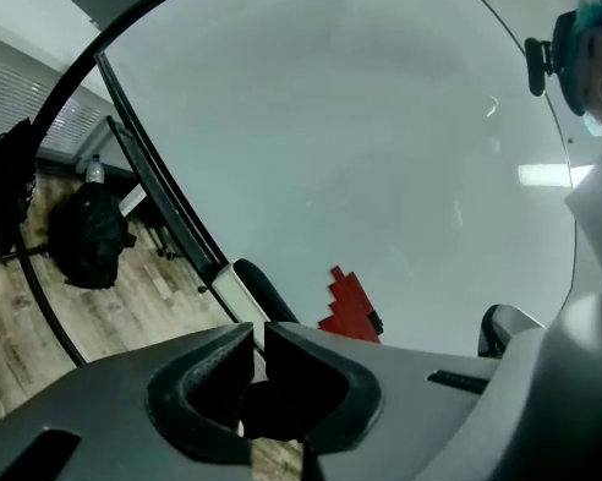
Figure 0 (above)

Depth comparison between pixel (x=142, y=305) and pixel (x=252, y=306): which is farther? Pixel (x=142, y=305)
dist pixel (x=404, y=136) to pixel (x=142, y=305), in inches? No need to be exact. 44 inches
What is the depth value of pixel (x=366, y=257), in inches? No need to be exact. 7 inches
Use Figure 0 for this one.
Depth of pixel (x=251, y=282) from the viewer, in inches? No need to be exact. 5 inches
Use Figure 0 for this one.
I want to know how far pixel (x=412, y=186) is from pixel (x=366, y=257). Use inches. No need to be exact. 3 inches
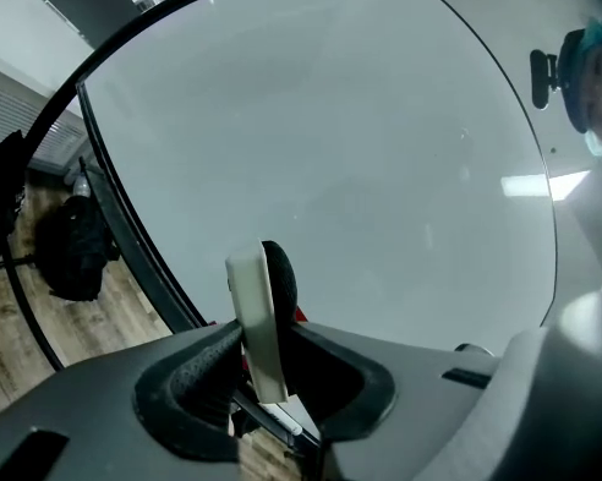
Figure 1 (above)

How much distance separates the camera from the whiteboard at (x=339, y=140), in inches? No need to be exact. 7 inches
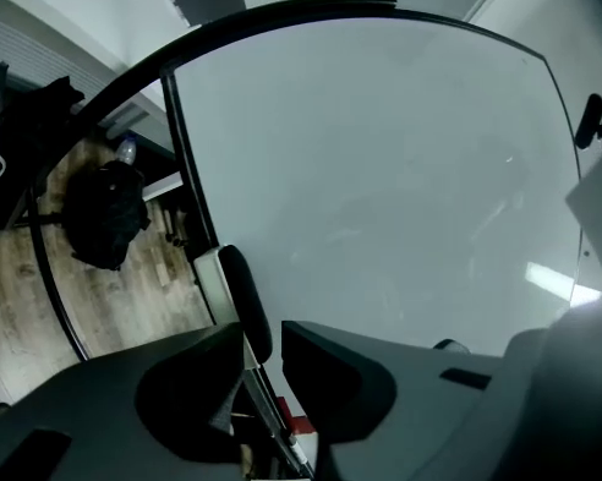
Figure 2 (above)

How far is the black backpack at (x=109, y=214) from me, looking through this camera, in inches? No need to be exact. 16 inches
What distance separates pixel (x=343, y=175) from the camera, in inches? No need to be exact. 6 inches
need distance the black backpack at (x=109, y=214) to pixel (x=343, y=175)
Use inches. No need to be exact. 27 inches
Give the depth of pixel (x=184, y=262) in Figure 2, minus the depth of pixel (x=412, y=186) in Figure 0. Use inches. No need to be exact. 39 inches
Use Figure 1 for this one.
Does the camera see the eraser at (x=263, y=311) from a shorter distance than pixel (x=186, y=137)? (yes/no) Yes
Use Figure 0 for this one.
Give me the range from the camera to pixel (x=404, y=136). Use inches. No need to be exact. 6 inches
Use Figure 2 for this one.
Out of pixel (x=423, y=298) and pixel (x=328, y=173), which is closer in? Pixel (x=328, y=173)
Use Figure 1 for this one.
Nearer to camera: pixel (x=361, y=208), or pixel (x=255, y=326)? Pixel (x=255, y=326)
